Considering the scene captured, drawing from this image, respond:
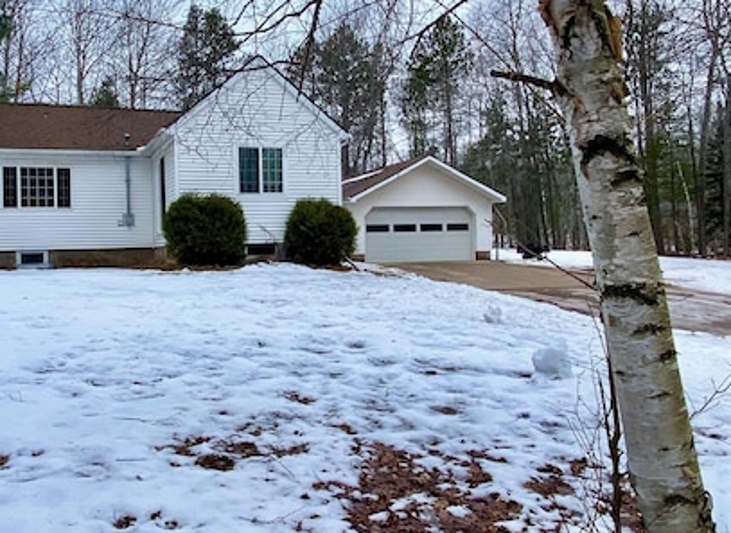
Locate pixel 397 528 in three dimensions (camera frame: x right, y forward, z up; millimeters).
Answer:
(111, 2486, -1008)

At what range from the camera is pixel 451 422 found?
12.4 ft

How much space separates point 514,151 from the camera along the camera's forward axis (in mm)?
29810

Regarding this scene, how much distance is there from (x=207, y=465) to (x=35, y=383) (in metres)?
1.73

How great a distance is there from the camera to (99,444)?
2.97 metres

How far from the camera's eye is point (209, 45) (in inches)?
124

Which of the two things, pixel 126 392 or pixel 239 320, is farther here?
pixel 239 320

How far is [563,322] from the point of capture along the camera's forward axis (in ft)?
25.8

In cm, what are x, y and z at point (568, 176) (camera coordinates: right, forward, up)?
(1005, 3251, 460)

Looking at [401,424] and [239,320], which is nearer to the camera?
[401,424]

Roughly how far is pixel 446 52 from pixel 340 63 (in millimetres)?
740

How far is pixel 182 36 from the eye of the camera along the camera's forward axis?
120 inches

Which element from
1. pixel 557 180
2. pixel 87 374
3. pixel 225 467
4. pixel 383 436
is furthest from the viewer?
pixel 557 180

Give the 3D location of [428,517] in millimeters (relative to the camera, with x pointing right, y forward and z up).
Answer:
(238, 2604, -1007)

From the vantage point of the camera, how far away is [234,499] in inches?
101

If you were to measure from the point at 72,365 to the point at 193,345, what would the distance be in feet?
3.50

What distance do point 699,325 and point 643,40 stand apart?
18.5 feet

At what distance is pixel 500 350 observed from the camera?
18.2 feet

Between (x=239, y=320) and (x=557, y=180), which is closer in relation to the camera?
(x=239, y=320)

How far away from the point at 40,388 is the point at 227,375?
4.06 ft

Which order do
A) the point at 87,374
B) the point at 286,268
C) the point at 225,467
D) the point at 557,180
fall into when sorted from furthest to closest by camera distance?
the point at 557,180 → the point at 286,268 → the point at 87,374 → the point at 225,467

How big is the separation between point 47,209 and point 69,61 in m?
11.2

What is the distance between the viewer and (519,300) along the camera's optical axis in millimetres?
10426
